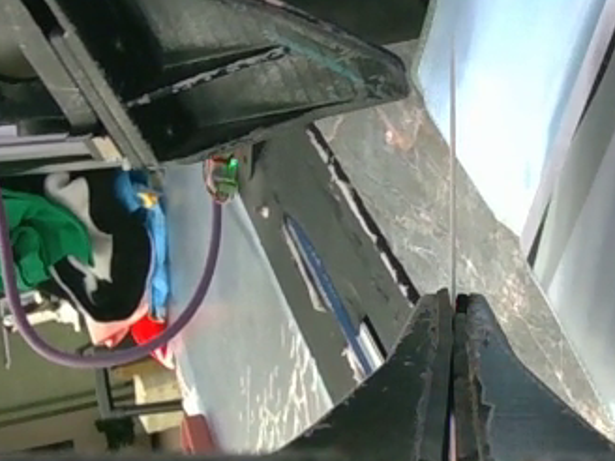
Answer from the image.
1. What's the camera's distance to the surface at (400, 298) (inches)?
12.8 inches
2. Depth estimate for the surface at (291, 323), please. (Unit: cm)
47.6 centimeters
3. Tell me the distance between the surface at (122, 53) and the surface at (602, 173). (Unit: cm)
14.4 centimeters
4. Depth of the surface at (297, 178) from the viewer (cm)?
43.6 centimeters
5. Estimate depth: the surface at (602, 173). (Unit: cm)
17.1 centimeters
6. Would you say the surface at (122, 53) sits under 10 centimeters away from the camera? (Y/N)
N
